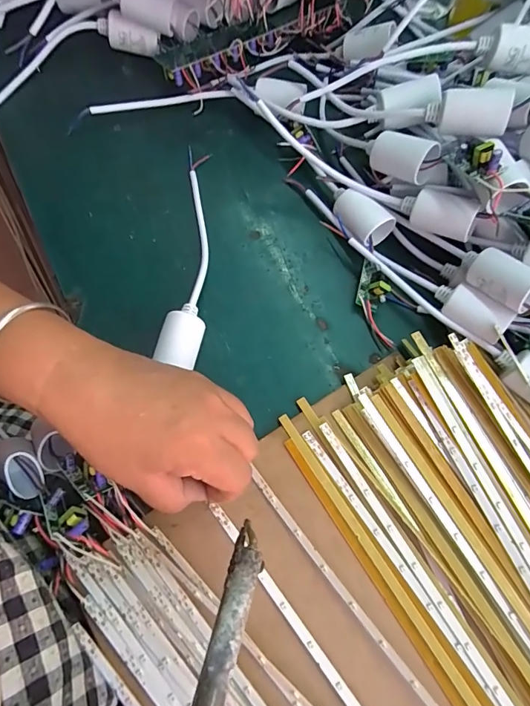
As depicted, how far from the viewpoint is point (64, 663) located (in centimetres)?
19.3

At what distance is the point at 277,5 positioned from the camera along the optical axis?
40.2 cm

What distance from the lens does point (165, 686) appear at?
0.228 m

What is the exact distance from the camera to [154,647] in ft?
0.761

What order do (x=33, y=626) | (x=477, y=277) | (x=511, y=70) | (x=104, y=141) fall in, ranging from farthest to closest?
1. (x=104, y=141)
2. (x=511, y=70)
3. (x=477, y=277)
4. (x=33, y=626)

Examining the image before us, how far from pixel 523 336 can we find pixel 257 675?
11.02 inches

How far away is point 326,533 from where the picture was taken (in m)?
0.263

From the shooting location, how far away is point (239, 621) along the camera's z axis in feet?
0.620

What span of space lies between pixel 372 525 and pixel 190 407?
141 mm

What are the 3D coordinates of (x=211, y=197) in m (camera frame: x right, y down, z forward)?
(-0.044, -0.130, 0.358)

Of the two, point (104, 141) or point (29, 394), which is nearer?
point (29, 394)

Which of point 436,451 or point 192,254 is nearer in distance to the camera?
point 436,451

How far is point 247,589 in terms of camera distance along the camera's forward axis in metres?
0.198

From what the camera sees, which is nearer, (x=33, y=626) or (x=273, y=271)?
(x=33, y=626)

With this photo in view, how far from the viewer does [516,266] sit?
270 millimetres

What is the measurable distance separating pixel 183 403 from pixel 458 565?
0.193 m

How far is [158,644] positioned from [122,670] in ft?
0.077

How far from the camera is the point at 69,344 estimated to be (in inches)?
8.80

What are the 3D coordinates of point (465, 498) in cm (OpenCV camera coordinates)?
(12.4, 9.0, 25.4)

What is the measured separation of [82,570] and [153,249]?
0.758 feet

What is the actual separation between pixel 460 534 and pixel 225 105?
0.393 m

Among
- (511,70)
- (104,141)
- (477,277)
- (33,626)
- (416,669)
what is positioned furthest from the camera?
(104,141)

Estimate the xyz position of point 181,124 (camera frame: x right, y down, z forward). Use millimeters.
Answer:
(-75, -207, 387)
